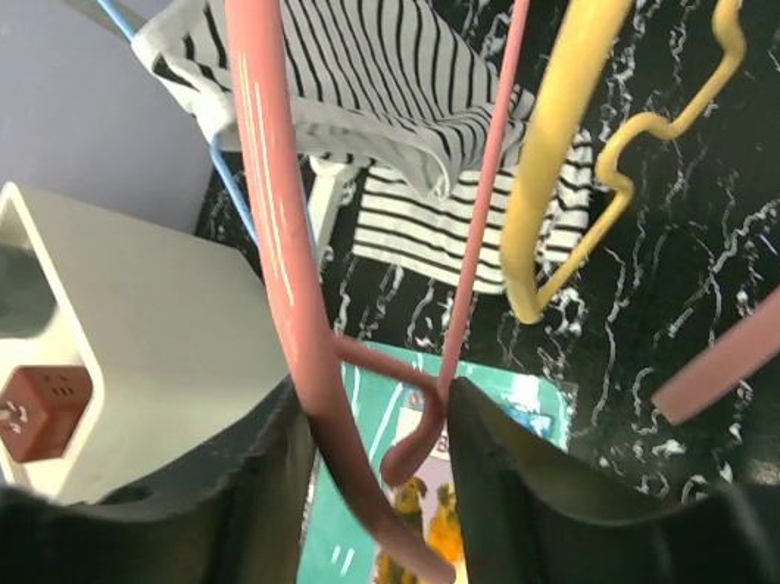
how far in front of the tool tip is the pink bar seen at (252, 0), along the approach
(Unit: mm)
26
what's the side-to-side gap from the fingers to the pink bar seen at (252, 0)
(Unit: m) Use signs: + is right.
-0.021
